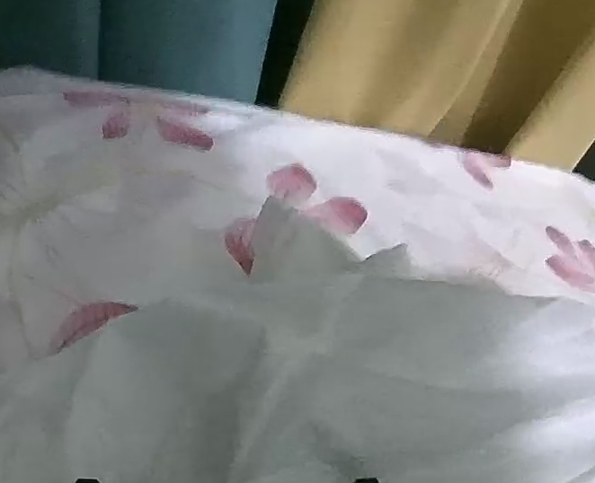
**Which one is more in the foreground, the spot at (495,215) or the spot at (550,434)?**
The spot at (550,434)

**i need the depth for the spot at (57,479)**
109 millimetres

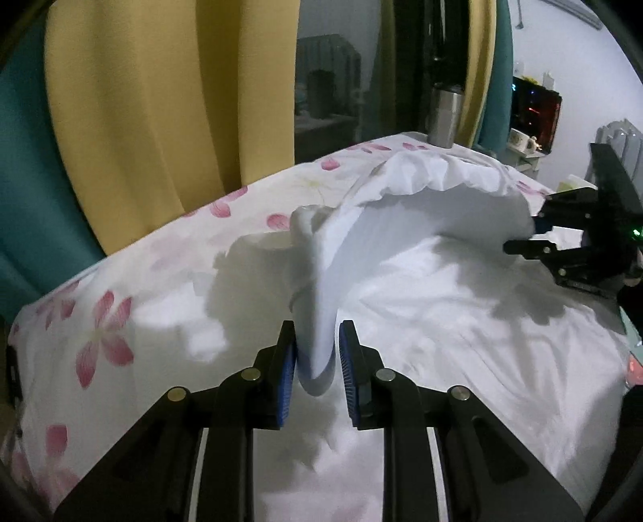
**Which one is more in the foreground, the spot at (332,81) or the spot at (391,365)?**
The spot at (391,365)

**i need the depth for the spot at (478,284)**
193 millimetres

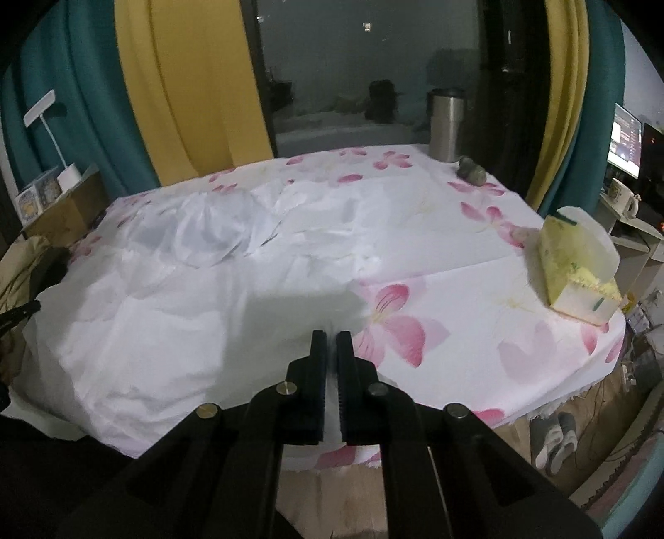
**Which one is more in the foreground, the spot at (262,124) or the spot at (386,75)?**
The spot at (262,124)

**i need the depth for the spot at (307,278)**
262 millimetres

